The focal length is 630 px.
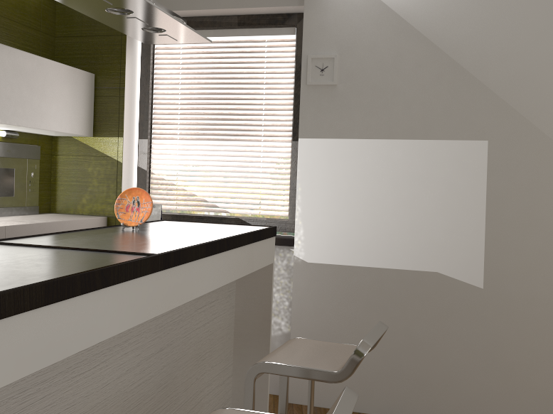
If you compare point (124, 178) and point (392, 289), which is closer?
point (392, 289)

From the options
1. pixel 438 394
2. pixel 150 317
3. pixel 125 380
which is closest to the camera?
pixel 150 317

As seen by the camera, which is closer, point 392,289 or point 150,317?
point 150,317

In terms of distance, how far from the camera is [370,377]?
12.5 feet

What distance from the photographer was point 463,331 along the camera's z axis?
3.66m

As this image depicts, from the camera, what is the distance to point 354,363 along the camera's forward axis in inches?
83.0

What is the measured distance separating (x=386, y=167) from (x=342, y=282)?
2.41 feet

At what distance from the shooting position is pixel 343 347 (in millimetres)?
2460

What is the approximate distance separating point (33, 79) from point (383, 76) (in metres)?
2.06

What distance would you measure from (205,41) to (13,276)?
163 centimetres

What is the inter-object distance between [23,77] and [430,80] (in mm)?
2339

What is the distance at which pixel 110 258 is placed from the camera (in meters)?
1.86

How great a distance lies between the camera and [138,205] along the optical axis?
9.36 ft

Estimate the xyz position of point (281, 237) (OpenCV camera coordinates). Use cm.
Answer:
(3, 19, 402)

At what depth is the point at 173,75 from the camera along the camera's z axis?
13496 mm

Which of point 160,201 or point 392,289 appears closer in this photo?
point 392,289

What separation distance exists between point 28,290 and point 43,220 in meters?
2.57

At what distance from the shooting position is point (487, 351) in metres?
3.63

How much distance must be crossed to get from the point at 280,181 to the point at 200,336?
5.10 ft

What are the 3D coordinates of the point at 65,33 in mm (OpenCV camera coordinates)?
(-1475, -1214, 4362)

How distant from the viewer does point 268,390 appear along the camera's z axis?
11.2ft

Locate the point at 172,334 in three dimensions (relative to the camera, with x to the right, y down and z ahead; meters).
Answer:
(-0.43, 0.53, 2.61)

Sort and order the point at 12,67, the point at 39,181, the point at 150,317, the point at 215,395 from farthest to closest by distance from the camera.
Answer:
the point at 39,181 → the point at 12,67 → the point at 215,395 → the point at 150,317
